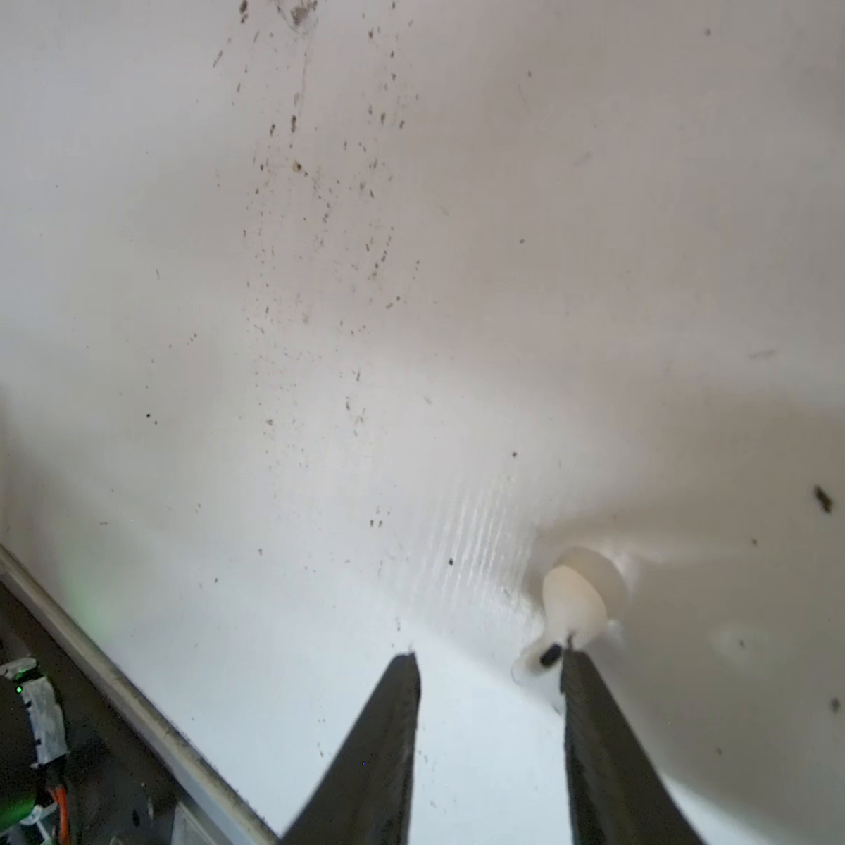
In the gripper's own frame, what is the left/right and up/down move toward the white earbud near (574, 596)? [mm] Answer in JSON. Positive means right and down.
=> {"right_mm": 21, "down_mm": -1}
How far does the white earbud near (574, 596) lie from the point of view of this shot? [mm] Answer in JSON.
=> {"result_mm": 111}
